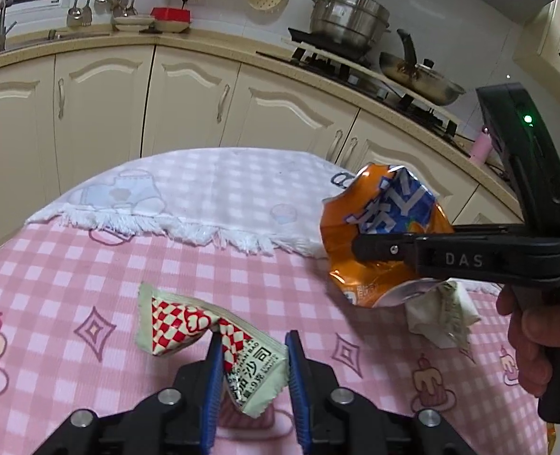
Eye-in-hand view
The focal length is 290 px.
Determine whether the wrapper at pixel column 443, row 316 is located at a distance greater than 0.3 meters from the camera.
No
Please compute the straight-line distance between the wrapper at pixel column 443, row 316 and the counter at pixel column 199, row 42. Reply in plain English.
Straight line: 1.052 meters.
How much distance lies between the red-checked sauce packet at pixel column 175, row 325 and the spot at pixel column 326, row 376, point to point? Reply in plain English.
About 0.061 meters, straight-line.
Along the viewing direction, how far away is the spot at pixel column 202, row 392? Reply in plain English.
Roughly 0.073 meters.
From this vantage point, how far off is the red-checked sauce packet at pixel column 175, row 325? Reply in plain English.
Maybe 0.105 meters.
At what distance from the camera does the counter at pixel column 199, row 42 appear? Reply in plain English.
Its depth is about 0.852 meters.
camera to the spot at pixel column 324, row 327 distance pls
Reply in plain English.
Roughly 0.191 meters.
